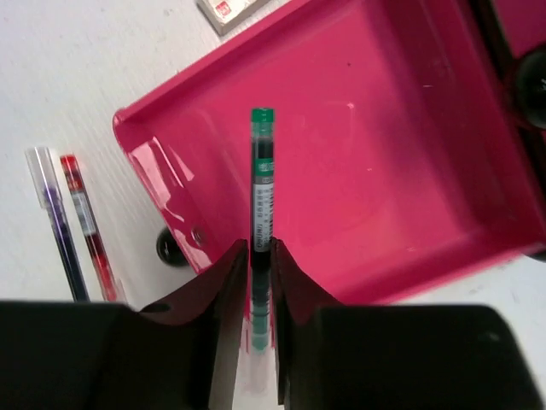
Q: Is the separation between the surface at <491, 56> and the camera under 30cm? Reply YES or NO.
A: YES
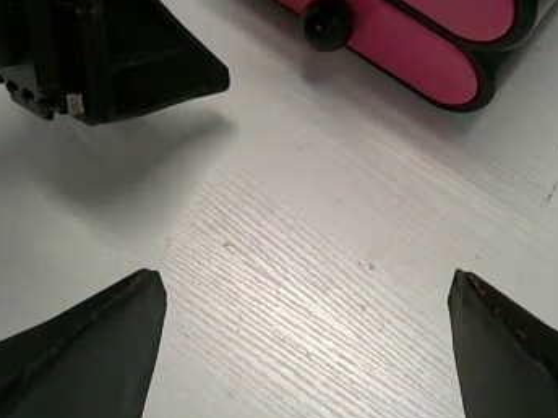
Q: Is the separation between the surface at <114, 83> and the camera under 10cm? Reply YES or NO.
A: NO
